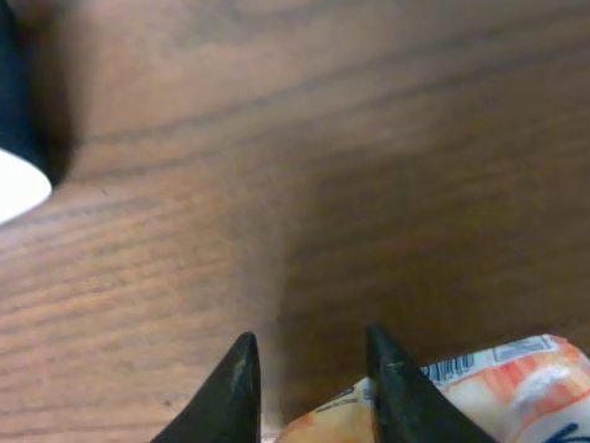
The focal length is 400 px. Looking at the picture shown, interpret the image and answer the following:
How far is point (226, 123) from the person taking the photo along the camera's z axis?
0.415 ft

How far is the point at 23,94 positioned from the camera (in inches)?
5.69

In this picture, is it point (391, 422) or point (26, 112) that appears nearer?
point (391, 422)

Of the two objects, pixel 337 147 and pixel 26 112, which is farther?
pixel 26 112

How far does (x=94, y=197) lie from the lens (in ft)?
0.45

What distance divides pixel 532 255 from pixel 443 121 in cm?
4.1

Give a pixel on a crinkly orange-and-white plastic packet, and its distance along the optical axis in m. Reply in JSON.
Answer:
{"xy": [504, 388], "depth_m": 0.090}

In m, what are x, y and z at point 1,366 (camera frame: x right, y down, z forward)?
(-0.102, 0.051, 0.141)

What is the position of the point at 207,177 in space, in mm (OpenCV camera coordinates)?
(-28, -14, 126)

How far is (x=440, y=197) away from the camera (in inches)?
4.11

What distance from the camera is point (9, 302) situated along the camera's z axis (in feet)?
0.47

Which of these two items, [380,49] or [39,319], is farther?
[39,319]

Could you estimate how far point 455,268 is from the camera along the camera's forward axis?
0.331 ft

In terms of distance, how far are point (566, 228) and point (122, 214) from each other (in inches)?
5.10

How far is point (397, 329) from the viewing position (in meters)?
0.10

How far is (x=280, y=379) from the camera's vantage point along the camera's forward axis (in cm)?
11.1
